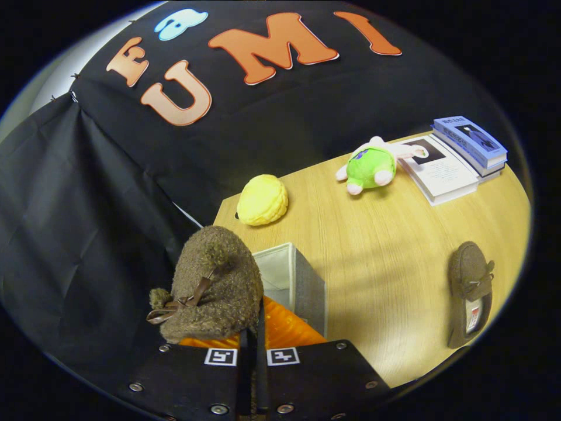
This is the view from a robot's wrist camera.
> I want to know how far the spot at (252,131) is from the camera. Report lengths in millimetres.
676 mm
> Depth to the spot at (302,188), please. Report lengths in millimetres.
624 mm
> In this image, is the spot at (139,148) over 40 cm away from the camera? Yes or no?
yes
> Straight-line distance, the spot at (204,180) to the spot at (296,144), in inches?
19.1 in
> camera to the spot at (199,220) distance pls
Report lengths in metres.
1.066 m
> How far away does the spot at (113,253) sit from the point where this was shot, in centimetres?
58.3 cm
